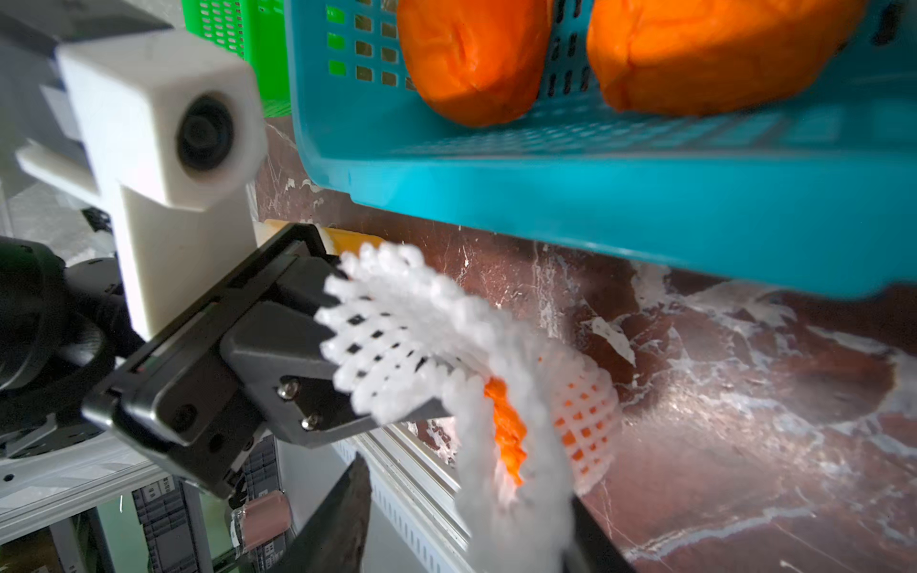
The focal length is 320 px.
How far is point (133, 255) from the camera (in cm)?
9.3
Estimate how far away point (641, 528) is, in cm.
16.8
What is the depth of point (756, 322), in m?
0.125
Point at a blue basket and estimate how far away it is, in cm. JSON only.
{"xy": [775, 194], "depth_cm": 4.5}
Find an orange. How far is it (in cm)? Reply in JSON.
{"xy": [473, 44], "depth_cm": 13.0}
